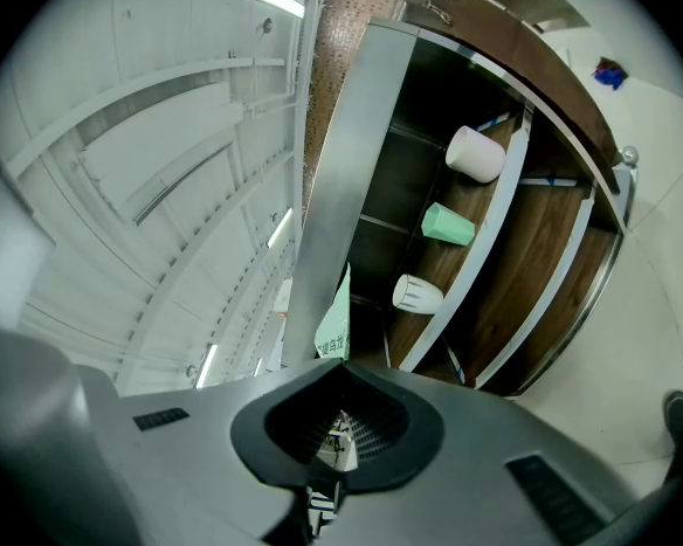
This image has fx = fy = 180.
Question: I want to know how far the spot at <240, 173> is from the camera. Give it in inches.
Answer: About 84.3 in.

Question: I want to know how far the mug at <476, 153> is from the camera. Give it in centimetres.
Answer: Around 22.6 cm.

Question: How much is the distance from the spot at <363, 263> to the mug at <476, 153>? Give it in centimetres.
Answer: Estimated: 57.0 cm.

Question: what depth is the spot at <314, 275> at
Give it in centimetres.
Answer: Roughly 29.0 cm from the viewpoint.

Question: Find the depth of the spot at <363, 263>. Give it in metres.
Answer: 0.753 m or so.

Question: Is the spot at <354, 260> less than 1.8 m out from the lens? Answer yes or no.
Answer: yes

